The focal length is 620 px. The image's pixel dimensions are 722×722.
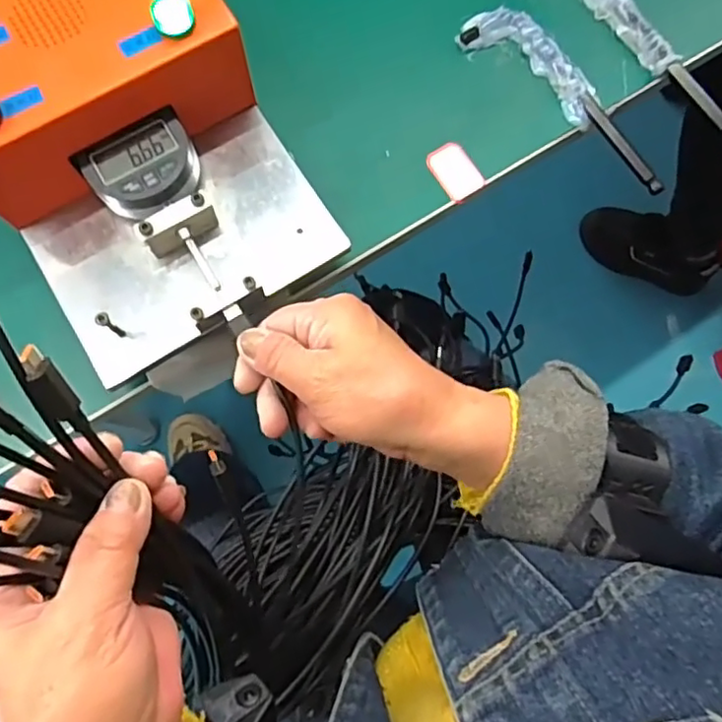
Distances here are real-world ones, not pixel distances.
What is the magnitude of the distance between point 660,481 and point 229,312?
221 mm

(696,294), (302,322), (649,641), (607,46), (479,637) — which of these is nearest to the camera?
(649,641)

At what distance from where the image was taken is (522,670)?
0.746 ft

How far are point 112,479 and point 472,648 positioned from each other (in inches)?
6.22

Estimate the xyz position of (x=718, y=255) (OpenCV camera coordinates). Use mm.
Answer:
(612, -185, 1045)

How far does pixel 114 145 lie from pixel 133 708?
251mm

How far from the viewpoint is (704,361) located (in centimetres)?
122.1

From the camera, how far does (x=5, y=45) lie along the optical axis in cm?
28.3

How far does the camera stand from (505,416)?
286 millimetres

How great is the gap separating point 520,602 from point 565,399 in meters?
0.091

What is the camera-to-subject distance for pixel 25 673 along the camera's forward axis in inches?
7.90

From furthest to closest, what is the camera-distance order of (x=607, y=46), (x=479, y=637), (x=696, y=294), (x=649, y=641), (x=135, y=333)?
1. (x=696, y=294)
2. (x=607, y=46)
3. (x=135, y=333)
4. (x=479, y=637)
5. (x=649, y=641)

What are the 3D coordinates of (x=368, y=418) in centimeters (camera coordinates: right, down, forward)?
(0.4, 2.4, 27.3)

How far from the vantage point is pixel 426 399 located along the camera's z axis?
0.275m

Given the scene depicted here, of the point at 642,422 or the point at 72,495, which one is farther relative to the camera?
the point at 642,422

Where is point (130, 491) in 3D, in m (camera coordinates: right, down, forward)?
(-0.083, 0.046, 0.228)

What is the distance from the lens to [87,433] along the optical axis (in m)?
0.219

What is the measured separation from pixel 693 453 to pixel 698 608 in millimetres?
110

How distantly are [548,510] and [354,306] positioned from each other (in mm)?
128

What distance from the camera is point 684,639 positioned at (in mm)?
204

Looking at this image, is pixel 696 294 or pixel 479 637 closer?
pixel 479 637

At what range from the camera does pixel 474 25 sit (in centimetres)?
38.3

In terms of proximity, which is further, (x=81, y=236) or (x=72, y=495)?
(x=81, y=236)
